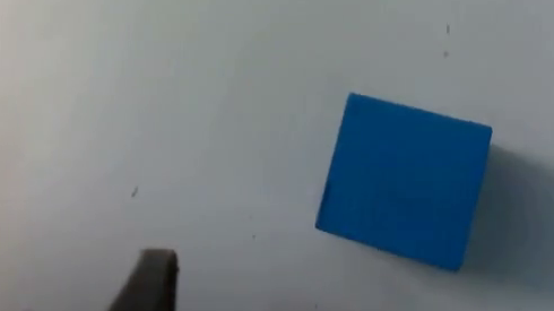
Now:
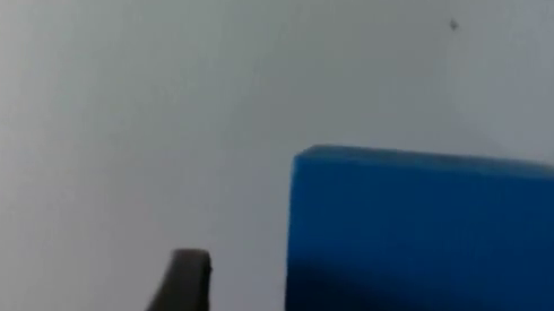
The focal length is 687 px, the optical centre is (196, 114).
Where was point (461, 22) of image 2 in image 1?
[459, 59]
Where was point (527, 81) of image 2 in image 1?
[490, 101]
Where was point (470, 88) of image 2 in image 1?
[457, 99]
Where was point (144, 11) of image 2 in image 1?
[266, 16]
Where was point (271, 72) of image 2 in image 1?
[339, 67]
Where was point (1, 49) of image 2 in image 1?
[170, 21]
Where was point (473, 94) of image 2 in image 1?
[457, 102]
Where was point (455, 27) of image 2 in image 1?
[454, 62]
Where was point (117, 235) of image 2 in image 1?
[220, 149]
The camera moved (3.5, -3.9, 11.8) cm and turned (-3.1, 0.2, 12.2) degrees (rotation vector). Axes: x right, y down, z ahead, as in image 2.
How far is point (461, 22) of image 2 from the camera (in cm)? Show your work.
Same point in image 1: (459, 59)
Lens distortion: small
With the camera's turn undone = (459, 59) rotated by (3.1, -0.2, -12.2) degrees = (437, -33)
Shift in y = -33 − 22 = -55 px
Pixels from centre = -33 − 114 = -147 px
Depth = (focal length × move down − pixels from centre × move ahead) / shift = (687 × (-3.9) − (-147) × 11.8) / (-55) = (-2679.3 − (-1734.6)) / (-55) = -944.7 / (-55) = 17.2 cm
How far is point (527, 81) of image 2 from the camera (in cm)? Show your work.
Same point in image 1: (490, 101)
Lens distortion: small
With the camera's turn undone = (490, 101) rotated by (3.1, -0.2, -12.2) degrees = (475, 2)
Shift in y = 2 − 81 = -79 px
Pixels from centre = 2 − 114 = -112 px
Depth = (focal length × move down − pixels from centre × move ahead) / shift = (687 × (-3.9) − (-112) × 11.8) / (-79) = (-2679.3 − (-1321.6)) / (-79) = -1357.7 / (-79) = 17.2 cm
